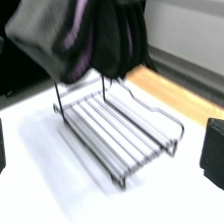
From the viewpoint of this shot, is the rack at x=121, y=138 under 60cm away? Yep
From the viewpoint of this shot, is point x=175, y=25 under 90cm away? Nope
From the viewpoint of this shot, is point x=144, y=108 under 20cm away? Nope
